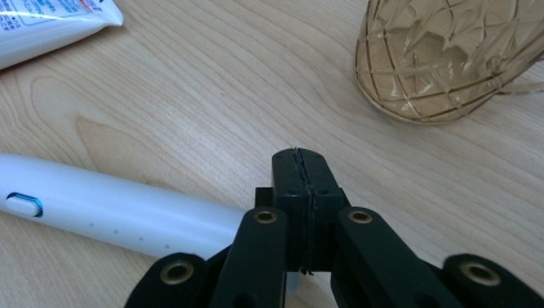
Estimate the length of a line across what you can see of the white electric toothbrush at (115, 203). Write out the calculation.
True size ≈ 2.5 cm
Endpoints: (106, 242), (122, 180)
Size in pixels = √((122 − 106)² + (242 − 180)²) = 64 px
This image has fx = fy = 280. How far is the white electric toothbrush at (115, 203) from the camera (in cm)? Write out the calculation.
Distance from the camera = focal length × true size ÷ size in pixels = 280 × 2.5 ÷ 64 = 10.9 cm
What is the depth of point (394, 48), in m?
0.114
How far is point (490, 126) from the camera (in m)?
0.140
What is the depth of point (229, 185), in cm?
12.8
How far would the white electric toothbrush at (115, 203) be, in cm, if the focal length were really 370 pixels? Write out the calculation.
Distance from the camera = focal length × true size ÷ size in pixels = 370 × 2.5 ÷ 64 = 14.5 cm
